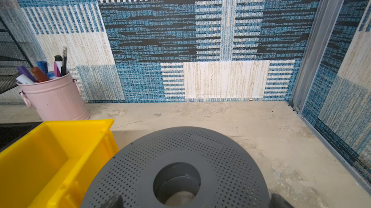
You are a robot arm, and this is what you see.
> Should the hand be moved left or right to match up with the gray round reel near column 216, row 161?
Right!
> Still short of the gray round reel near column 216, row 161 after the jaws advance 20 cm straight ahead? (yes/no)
No
